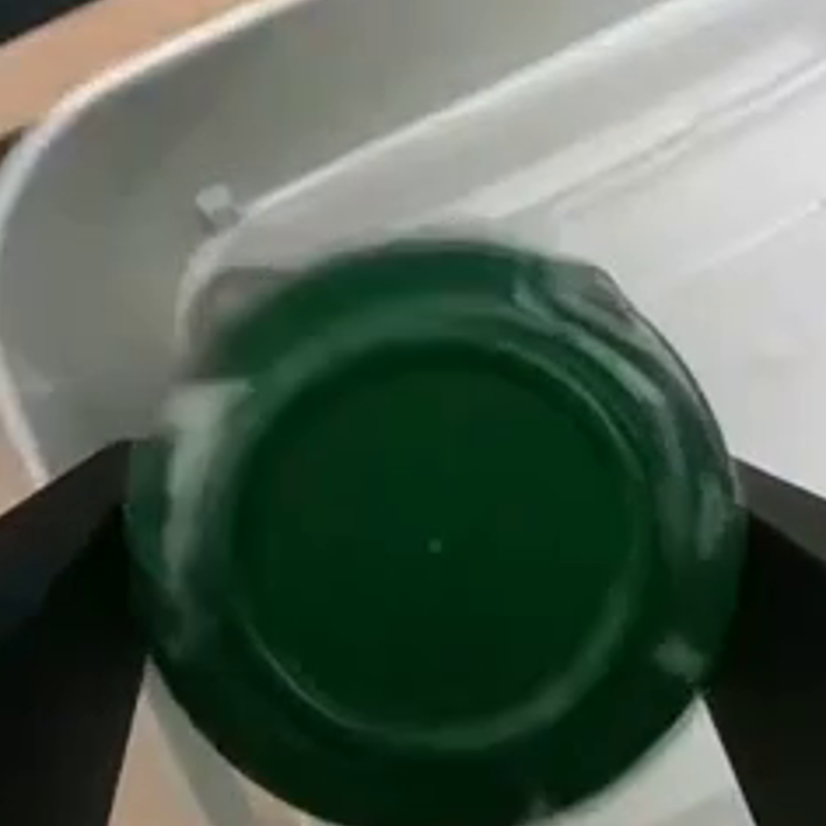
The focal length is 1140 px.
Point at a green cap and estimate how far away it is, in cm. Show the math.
Pixel: (432, 509)
Opposite edges: (165, 675), (703, 406)
Span in the image = √((703 − 165)² + (675 − 406)²) = 602 px
True span ≈ 4.4 cm
Distance from the camera = focal length × true span / span in the image = 1140 × 4.4 / 602 = 8.3 cm
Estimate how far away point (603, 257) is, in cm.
18.7
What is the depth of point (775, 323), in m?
0.187
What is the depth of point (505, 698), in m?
0.079
